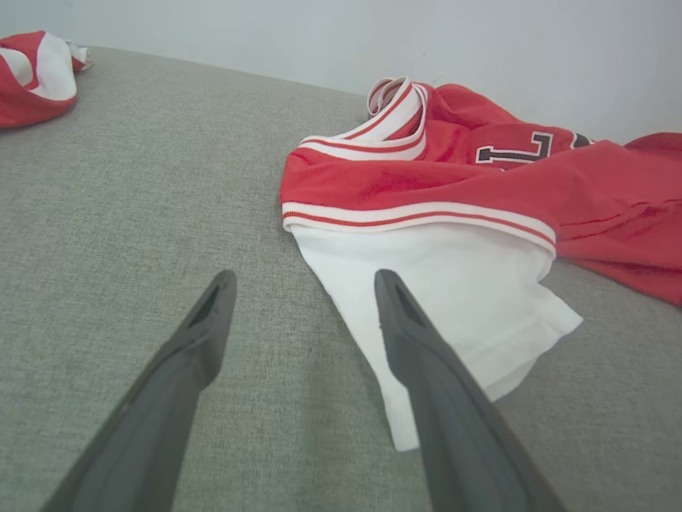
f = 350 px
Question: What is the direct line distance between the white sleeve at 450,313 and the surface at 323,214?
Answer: 3.3 inches

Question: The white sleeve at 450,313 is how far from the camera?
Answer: 7.1 inches

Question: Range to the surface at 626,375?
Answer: 7.7 inches

